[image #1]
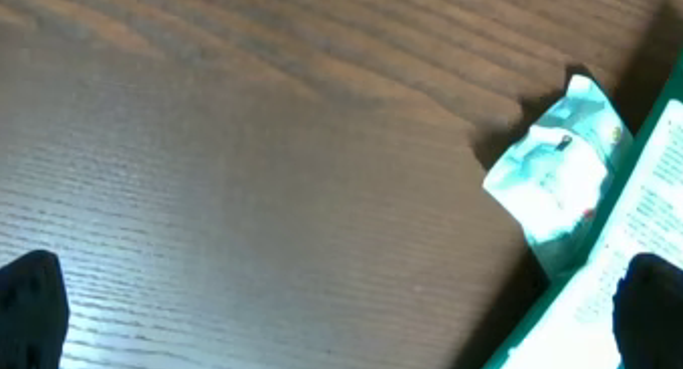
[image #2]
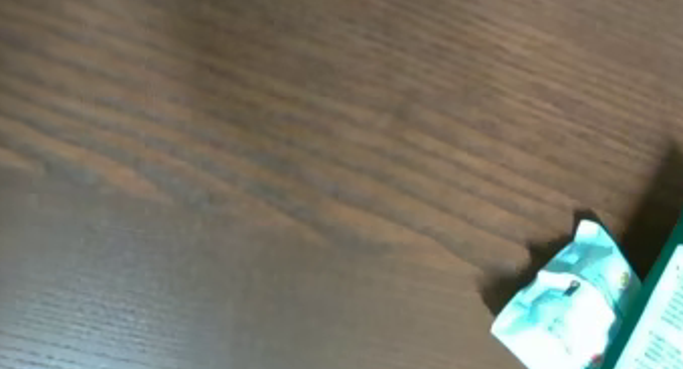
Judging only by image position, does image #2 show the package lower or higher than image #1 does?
lower
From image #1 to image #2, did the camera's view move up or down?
up
